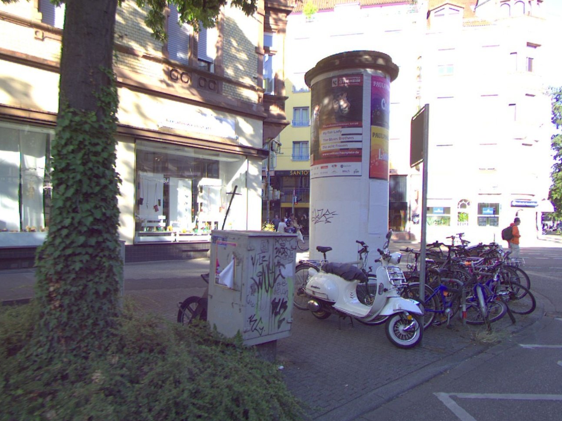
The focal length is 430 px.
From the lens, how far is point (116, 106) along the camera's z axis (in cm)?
328

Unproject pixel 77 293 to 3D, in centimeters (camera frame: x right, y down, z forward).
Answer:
(-308, 121, 616)

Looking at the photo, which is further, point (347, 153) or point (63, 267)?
point (347, 153)

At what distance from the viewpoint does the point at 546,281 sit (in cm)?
1198

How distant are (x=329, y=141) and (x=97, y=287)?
4.46 metres

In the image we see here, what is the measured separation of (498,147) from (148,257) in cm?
3093

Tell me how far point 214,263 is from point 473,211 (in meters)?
34.2

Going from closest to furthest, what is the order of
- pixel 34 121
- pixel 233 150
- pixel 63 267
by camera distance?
pixel 63 267, pixel 34 121, pixel 233 150

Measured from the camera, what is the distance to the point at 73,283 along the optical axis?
20.7 feet

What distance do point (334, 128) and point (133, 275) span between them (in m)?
4.98

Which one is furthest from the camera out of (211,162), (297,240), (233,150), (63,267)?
(211,162)

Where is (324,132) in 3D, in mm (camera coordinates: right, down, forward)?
(723, -1307, 7731)

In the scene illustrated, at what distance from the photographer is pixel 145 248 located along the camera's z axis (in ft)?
36.6

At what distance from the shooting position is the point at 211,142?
1259 centimetres

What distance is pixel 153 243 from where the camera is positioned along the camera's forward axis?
11.3 meters

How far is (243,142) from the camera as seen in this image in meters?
13.9

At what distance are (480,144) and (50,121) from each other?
1272 inches

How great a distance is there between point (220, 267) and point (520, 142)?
35.4m

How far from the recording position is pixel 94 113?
121 inches

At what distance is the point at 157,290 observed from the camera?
24.5 feet

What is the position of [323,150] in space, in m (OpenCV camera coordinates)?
(0.72, -1.01, 7.74)

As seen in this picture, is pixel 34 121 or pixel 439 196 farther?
pixel 439 196

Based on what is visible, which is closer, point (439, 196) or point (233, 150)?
point (233, 150)
